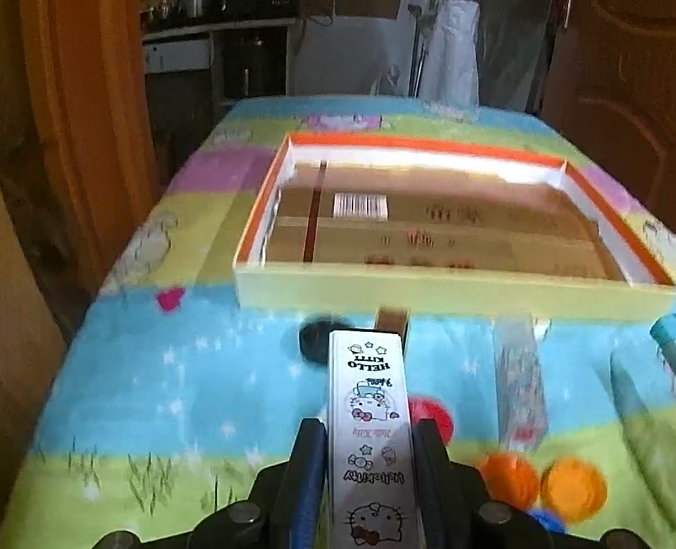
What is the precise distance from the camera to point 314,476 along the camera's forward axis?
0.09 m

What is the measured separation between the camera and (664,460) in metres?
0.16

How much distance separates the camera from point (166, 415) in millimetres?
187

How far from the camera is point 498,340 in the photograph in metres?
0.22

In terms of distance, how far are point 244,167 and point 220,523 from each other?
0.39 m

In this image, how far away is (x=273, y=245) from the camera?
0.30 metres

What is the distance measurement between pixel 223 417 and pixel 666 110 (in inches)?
35.68

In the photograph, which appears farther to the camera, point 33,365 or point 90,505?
point 33,365

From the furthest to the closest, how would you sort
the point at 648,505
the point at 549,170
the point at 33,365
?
the point at 549,170
the point at 33,365
the point at 648,505

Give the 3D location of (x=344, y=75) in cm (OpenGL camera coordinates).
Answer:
(1.8, 106.2, -208.3)

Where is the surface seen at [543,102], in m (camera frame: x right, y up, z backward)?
(0.644, 0.573, -1.176)

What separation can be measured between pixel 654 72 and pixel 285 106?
0.74m

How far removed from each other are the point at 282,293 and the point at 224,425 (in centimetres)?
8.4

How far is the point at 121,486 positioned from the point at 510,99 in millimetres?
1803

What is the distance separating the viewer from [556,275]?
0.28m

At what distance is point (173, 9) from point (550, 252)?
188.2 cm

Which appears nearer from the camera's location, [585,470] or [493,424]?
[585,470]

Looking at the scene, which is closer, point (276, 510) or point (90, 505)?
point (276, 510)

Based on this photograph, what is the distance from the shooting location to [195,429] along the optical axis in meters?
0.18

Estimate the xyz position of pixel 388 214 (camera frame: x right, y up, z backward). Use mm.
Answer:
(39, 47, -331)

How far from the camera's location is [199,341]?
228 millimetres

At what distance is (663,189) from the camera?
0.65 m

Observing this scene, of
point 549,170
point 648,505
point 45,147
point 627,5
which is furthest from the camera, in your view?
point 627,5
